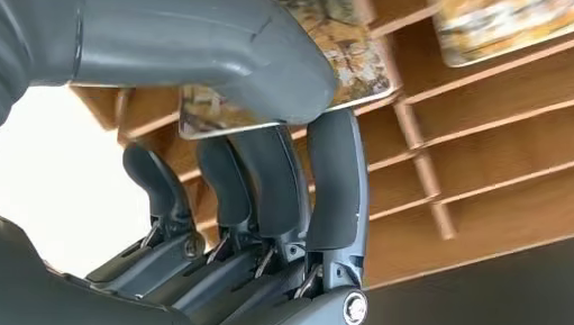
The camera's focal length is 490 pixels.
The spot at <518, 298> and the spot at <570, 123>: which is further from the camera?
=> the spot at <518, 298>
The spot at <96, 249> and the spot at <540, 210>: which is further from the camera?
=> the spot at <96, 249>
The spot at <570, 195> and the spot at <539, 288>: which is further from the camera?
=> the spot at <539, 288>
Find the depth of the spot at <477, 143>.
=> approximately 7.6 in
